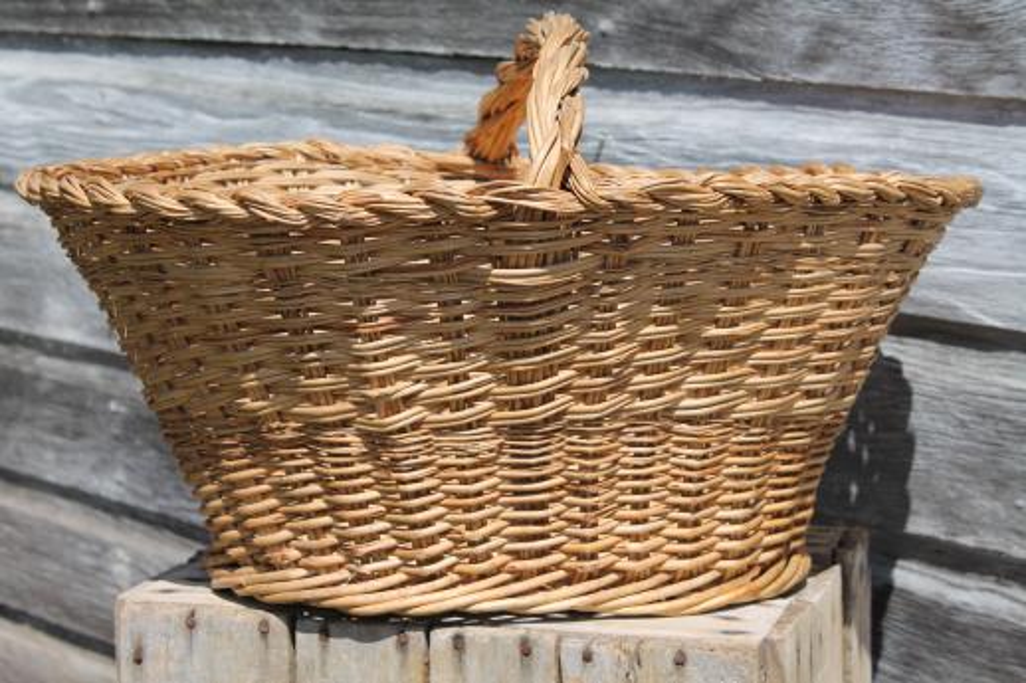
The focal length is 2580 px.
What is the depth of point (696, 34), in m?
1.688
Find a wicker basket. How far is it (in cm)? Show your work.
Position in the image: (494, 357)
Edges: (121, 341), (866, 365)
Apparent span = √((866 - 121)² + (365 - 341)²) = 745 px
Physical span ≈ 40.3 cm
Distance = focal length × physical span / apparent span = 2580 × 40.3 / 745 = 139.6 cm
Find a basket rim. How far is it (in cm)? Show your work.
Position in the image: (452, 187)
Edges: (16, 187), (975, 195)
Apparent span = √((975 - 16)² + (195 - 187)²) = 959 px
Physical span ≈ 50.3 cm
Distance = focal length × physical span / apparent span = 2580 × 50.3 / 959 = 135.3 cm
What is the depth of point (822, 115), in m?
1.658
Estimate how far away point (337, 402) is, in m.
1.382
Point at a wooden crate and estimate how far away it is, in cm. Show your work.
Position in the image: (504, 642)
Edges: (117, 642), (866, 630)
Apparent span = √((866 - 117)² + (642 - 630)²) = 749 px
Physical span ≈ 41.7 cm
Distance = focal length × physical span / apparent span = 2580 × 41.7 / 749 = 143.6 cm
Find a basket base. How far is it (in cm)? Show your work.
Position in the image: (515, 592)
Edges: (218, 586), (807, 575)
Apparent span = √((807 - 218)² + (586 - 575)²) = 589 px
Physical span ≈ 32.3 cm
Distance = focal length × physical span / apparent span = 2580 × 32.3 / 589 = 141.5 cm
